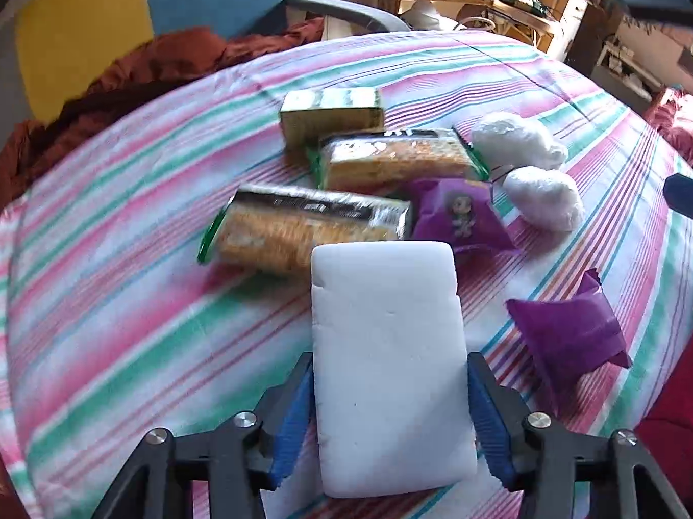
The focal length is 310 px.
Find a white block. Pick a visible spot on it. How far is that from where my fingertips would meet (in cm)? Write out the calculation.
Where the fingertips would meet: pixel (390, 357), depth ≈ 13.1 cm
White block: pixel (390, 368), depth ≈ 10.7 cm
Forward = object depth − fingertip depth = 10.7 − 13.1 = -2.4 cm
Right of the fingertips ≈ 0.0 cm
Down from the fingertips ≈ -0.2 cm
Total distance = √(forward² + right² + down²) = √((-2.4)² + 0.0² + (-0.2)²) = 2.4 cm
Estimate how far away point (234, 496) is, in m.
0.048
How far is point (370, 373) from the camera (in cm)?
10.5
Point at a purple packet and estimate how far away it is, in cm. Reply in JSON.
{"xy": [566, 330], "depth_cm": 12.2}
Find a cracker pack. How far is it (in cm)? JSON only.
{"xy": [305, 228], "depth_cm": 14.7}
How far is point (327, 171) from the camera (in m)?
0.171
